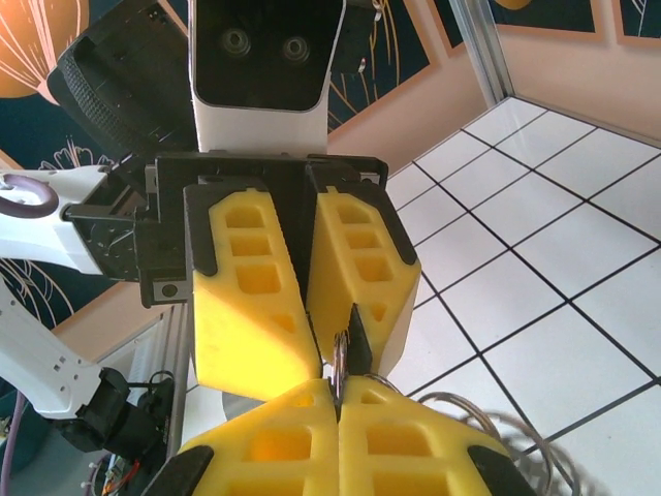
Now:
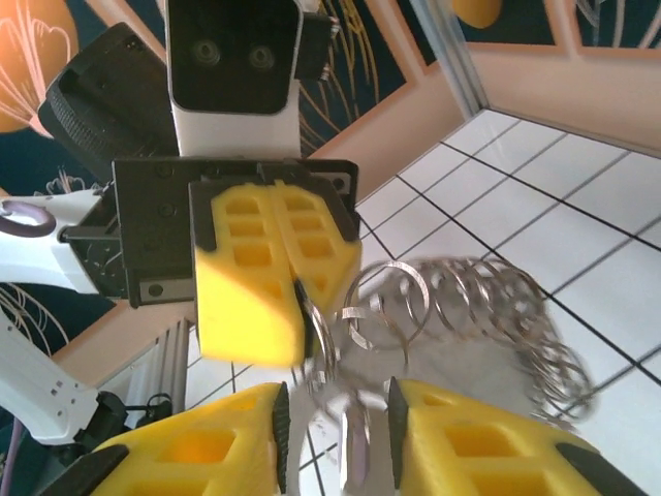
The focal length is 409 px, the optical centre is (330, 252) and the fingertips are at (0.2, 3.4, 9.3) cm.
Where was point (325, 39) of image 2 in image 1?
[367, 30]
